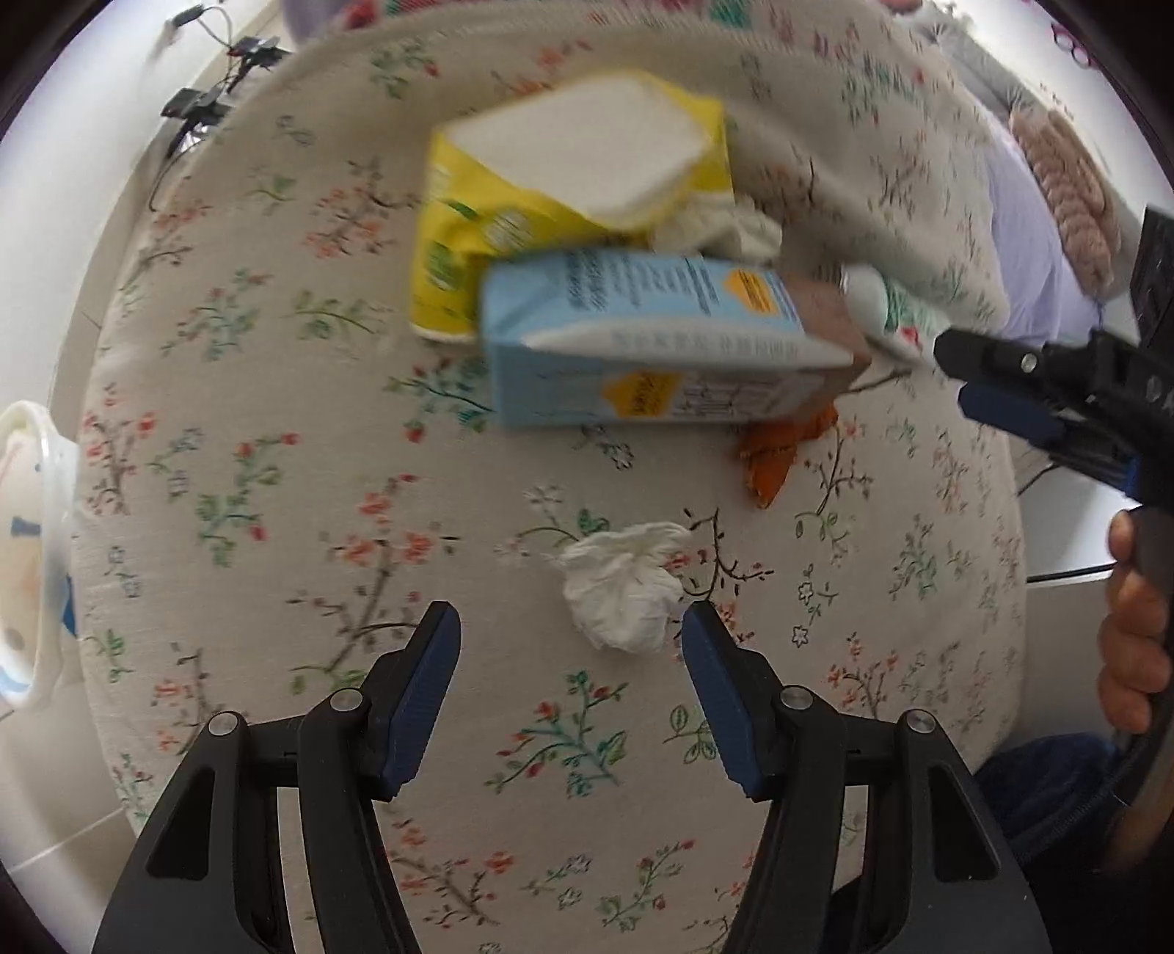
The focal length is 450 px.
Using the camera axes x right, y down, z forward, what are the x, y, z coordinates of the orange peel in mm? (85, -16, 173)
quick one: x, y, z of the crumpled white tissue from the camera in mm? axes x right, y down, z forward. (16, 29, 142)
